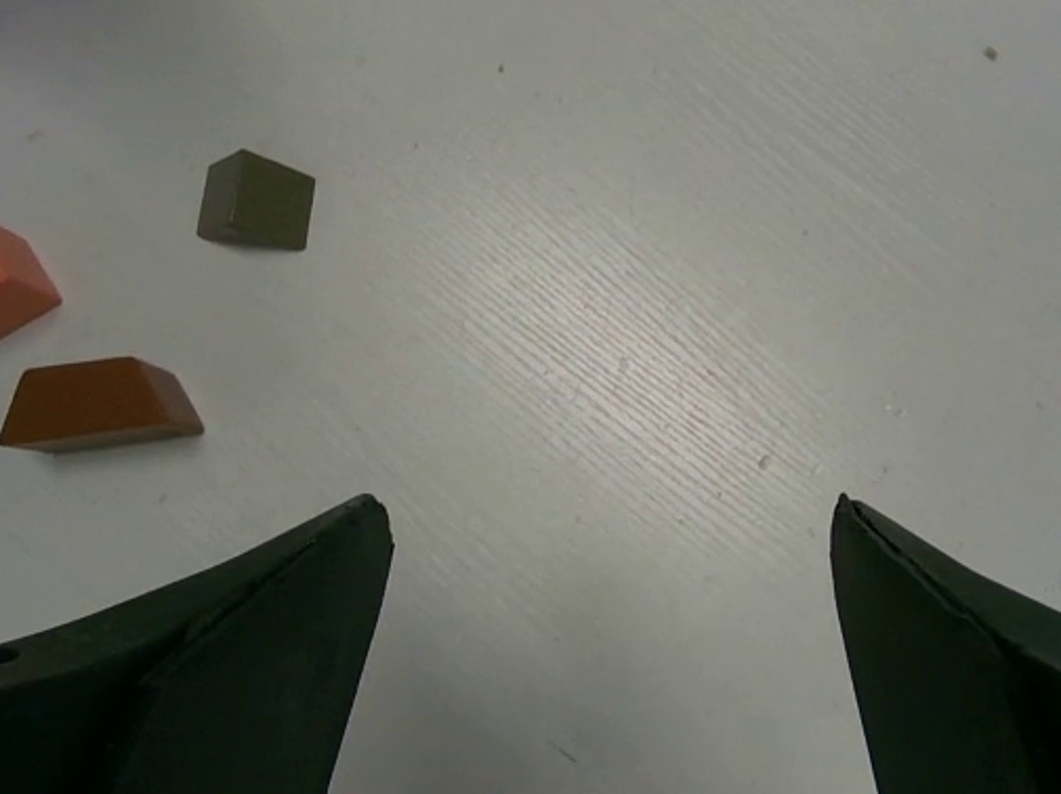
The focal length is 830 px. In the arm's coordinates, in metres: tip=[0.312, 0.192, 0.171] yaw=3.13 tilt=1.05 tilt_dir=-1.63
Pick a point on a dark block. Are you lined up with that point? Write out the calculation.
Dark block: pixel (257, 198)
Spot straight below the gripper: (589, 538)
Offset right in the picture ≈ -0.121 m
Offset up in the picture ≈ 0.119 m
Picture right, in the arm's axes = (cos(yaw), sin(yaw)) = (cos(3.13), sin(3.13)) = (-1.000, 0.012)
Picture up, in the arm's axes = (-sin(yaw), cos(yaw)) = (-0.012, -1.000)
Move = offset right * picture right + offset up * picture up = -0.121 * (-1.000, 0.012) + 0.119 * (-0.012, -1.000) = (0.120, -0.120) m
Goal = tip + move = (0.312, 0.192) + (0.120, -0.120) = (0.432, 0.072) m
Distance to move = sqrt(0.120^2 + (-0.120)^2) = 0.170 m
Lined up (within 0.02 m)? 0.170 >= 0.02, so no
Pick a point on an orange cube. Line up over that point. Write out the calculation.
Orange cube: pixel (15, 293)
Spot straight below the gripper: (589, 538)
Offset right in the picture ≈ -0.197 m
Offset up in the picture ≈ 0.081 m
Picture right, in the arm's axes = (cos(yaw), sin(yaw)) = (cos(3.13), sin(3.13)) = (-1.000, 0.012)
Picture up, in the arm's axes = (-sin(yaw), cos(yaw)) = (-0.012, -1.000)
Move = offset right * picture right + offset up * picture up = -0.197 * (-1.000, 0.012) + 0.081 * (-0.012, -1.000) = (0.196, -0.083) m
Goal = tip + move = (0.312, 0.192) + (0.196, -0.083) = (0.508, 0.109) m
Distance to move = sqrt(0.196^2 + (-0.083)^2) = 0.213 m
Lined up to begin with (within 0.02 m)? 0.213 >= 0.02, so no
